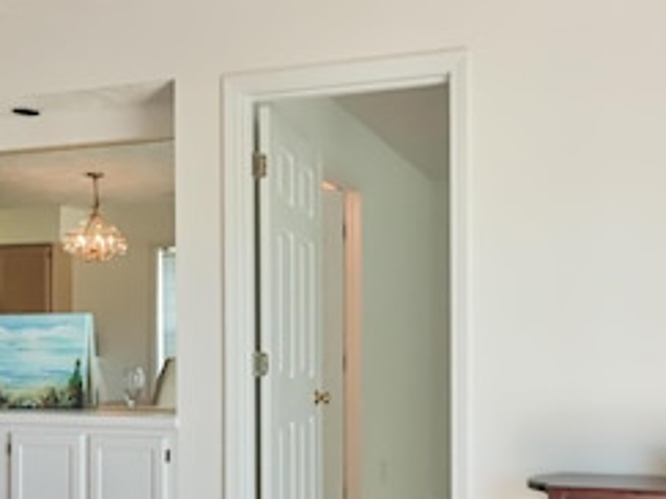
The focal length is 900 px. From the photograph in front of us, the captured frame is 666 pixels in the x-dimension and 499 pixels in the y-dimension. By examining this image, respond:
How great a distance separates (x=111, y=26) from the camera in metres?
3.53

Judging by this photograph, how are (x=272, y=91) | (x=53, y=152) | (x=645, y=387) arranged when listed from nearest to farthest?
1. (x=645, y=387)
2. (x=272, y=91)
3. (x=53, y=152)

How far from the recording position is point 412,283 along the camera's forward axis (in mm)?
6422

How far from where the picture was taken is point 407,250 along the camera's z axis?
6.31m

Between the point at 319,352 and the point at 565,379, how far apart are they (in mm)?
1563

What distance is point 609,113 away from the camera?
291 centimetres

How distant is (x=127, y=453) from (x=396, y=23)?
1.81 m

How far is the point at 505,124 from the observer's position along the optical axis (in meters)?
3.01

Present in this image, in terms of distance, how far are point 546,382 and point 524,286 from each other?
32 cm

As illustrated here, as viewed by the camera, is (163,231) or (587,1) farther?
(163,231)

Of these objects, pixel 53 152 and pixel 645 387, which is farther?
pixel 53 152

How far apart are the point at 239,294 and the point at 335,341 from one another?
186 cm

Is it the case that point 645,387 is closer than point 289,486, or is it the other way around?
point 645,387

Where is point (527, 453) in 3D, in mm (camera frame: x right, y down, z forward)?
(626, 660, 2852)

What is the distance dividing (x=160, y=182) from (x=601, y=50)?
1858 mm

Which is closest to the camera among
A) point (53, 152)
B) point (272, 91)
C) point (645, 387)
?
point (645, 387)

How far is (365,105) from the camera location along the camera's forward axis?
16.2 ft

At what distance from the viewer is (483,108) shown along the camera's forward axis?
9.96 feet

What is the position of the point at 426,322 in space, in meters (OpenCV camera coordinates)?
(0.69, 0.55, 6.68)

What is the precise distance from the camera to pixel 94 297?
3967 mm

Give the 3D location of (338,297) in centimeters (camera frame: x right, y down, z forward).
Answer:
(3, 28, 510)

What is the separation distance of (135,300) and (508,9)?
6.28 ft

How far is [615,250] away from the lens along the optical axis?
9.35 feet
